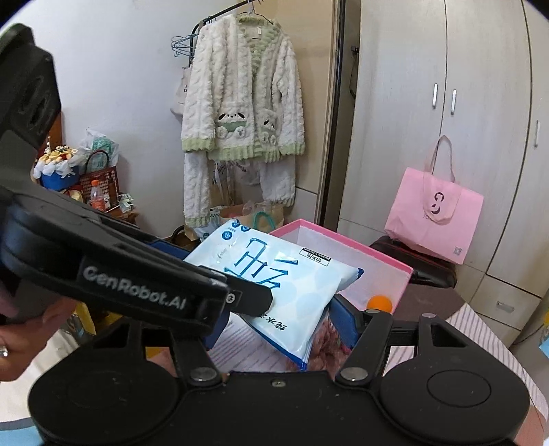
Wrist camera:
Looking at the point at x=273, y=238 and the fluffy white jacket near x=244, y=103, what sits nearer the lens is the point at x=273, y=238.
